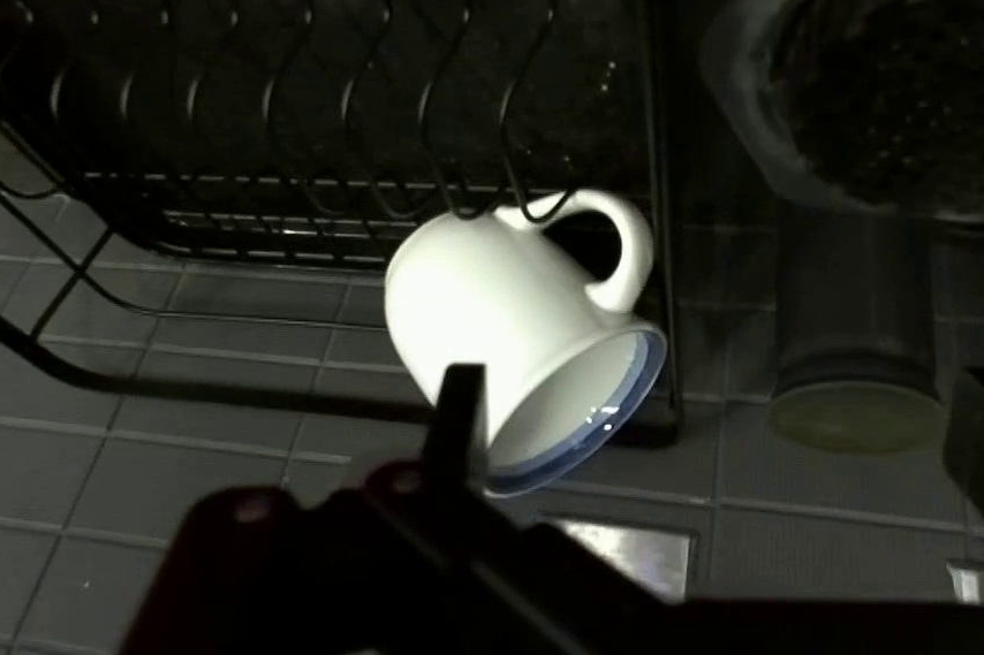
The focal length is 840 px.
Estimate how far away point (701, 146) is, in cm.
34.0
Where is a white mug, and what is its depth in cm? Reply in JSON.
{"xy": [496, 302], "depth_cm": 31.3}
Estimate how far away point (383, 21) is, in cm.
29.5
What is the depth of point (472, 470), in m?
0.124
